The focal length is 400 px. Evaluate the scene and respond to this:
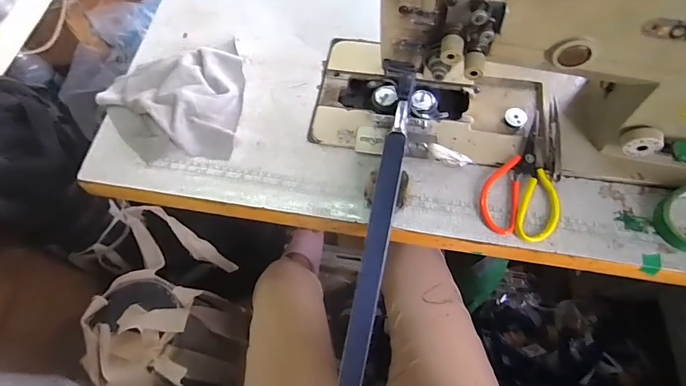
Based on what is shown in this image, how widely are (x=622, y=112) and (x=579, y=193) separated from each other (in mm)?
103

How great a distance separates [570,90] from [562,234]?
0.673 ft

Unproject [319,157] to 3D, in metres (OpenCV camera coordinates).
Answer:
(-0.030, -0.047, 0.529)

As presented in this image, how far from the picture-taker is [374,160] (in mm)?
517

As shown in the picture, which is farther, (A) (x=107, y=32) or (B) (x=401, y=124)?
(A) (x=107, y=32)

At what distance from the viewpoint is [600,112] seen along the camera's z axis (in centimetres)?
48.3

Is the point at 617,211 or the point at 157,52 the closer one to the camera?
the point at 617,211

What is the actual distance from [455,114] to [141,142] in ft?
1.390

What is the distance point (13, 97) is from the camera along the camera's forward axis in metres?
0.538

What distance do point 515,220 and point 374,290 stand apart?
18.9cm

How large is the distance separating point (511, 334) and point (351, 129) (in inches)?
29.78

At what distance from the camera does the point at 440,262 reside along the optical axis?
2.074 ft

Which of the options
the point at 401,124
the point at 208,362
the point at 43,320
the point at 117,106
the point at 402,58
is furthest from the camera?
the point at 208,362

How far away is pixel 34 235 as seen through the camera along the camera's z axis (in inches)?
27.98

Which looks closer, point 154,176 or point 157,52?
point 154,176

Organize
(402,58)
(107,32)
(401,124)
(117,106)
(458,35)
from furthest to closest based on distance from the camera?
(107,32) > (117,106) > (401,124) > (402,58) > (458,35)

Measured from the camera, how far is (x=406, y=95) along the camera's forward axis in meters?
0.545

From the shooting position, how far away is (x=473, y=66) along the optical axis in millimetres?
380

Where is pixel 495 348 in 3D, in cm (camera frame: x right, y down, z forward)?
(38.1, 38.4, 97.6)

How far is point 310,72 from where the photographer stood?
58.6cm

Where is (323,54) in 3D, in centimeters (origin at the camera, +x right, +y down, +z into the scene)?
(-2.6, -20.3, 59.2)

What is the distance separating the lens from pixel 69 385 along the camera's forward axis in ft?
2.255

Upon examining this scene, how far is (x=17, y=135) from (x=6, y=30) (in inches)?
8.90
